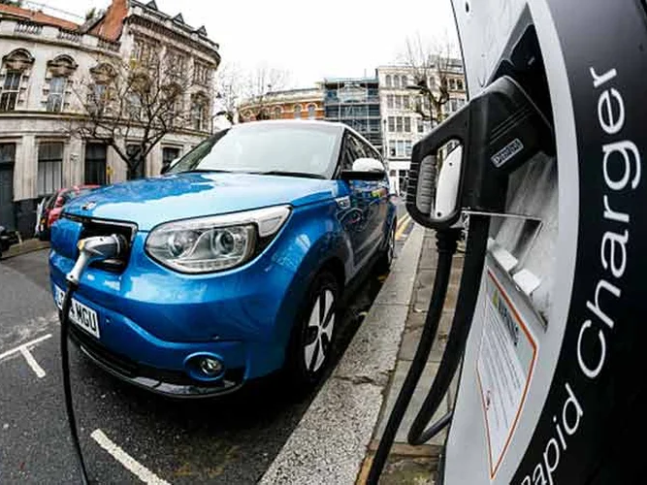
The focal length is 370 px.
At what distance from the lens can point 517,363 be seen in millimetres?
595

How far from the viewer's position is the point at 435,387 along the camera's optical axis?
0.96 m

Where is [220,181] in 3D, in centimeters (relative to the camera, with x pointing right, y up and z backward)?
(-56, 33, -203)

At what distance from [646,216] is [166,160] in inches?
1086

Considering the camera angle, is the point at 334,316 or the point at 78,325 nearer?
the point at 78,325

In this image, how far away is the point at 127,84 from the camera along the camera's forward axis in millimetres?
18218

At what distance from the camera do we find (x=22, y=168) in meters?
18.4

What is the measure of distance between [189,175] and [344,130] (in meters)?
1.24

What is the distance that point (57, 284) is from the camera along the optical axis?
2.04m

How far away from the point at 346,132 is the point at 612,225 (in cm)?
272

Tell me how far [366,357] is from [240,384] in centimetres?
103

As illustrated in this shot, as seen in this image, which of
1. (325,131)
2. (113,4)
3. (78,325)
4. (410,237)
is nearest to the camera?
(78,325)

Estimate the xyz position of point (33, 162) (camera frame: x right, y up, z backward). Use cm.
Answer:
(-1430, 396, -1863)

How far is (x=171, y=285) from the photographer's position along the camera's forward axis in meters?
1.48

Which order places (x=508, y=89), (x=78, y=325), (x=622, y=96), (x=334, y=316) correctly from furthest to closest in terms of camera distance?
(x=334, y=316) > (x=78, y=325) > (x=508, y=89) > (x=622, y=96)

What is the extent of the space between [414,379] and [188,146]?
2843 centimetres

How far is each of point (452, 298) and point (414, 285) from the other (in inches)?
28.2

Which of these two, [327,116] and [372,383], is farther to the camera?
[327,116]

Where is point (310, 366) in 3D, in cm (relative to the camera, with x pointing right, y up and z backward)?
(-7, -66, -197)

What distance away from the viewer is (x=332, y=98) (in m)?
55.7

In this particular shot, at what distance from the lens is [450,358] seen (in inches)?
33.3

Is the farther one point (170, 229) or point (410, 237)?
point (410, 237)

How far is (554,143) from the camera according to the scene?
0.60 m
